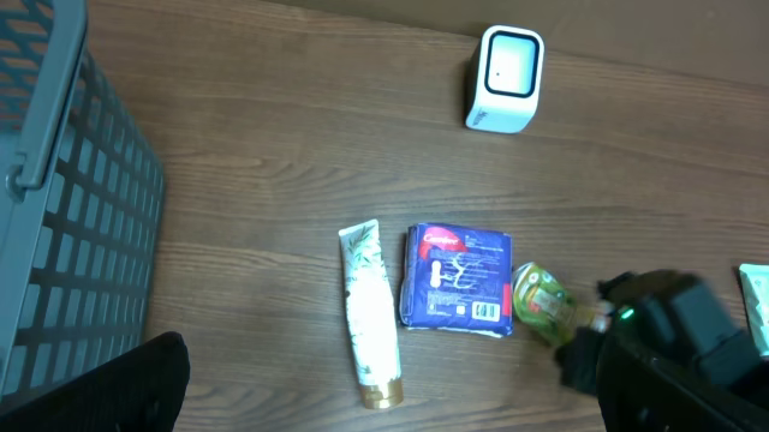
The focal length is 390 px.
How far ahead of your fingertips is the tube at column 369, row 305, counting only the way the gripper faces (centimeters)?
28.4

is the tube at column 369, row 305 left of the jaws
yes

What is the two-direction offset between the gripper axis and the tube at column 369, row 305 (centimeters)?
left by 2.0; down by 21.4

